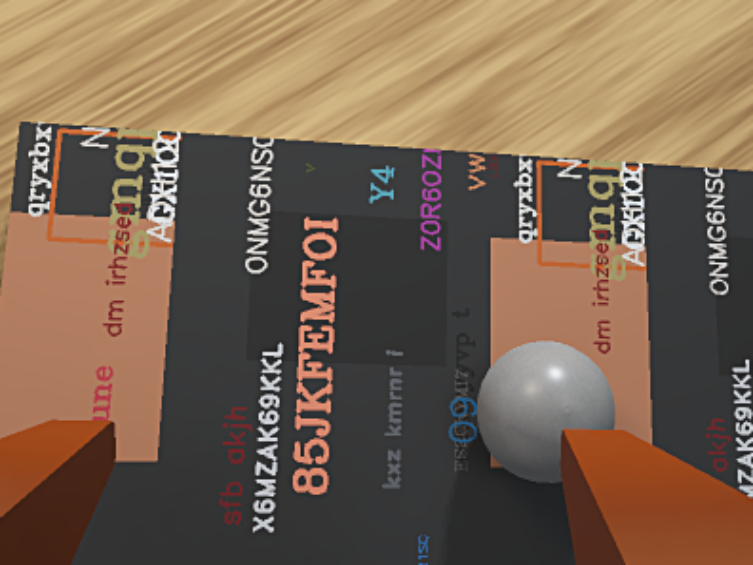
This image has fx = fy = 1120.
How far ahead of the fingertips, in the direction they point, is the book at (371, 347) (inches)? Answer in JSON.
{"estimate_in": 5.5}
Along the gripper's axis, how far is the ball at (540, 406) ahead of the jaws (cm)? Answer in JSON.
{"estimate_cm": 11.3}
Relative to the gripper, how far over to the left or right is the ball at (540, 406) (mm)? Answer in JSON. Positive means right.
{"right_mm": 34}
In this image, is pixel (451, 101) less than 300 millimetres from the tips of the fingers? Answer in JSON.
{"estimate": true}
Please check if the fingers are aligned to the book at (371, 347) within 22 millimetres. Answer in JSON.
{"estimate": false}
